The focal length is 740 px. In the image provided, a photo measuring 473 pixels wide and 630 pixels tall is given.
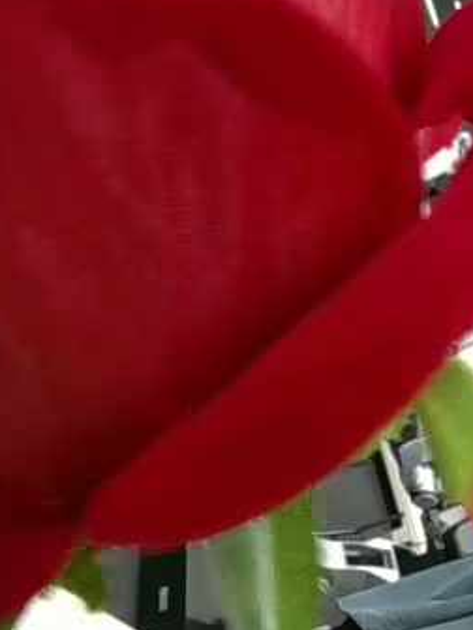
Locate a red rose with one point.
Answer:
(149, 147)

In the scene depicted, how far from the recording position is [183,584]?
2.17 m

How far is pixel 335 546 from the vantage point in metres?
2.15

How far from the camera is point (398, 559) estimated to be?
2.21 metres

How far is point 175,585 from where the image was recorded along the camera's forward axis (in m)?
2.18

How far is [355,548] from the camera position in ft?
7.06
